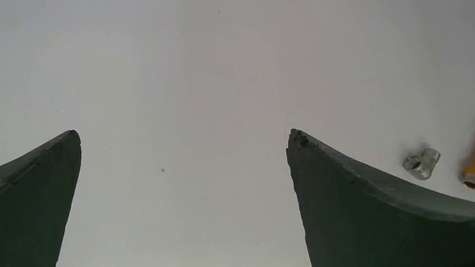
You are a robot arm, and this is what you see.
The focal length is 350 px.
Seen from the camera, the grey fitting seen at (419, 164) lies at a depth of 46 cm.
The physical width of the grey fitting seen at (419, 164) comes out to 3 cm.
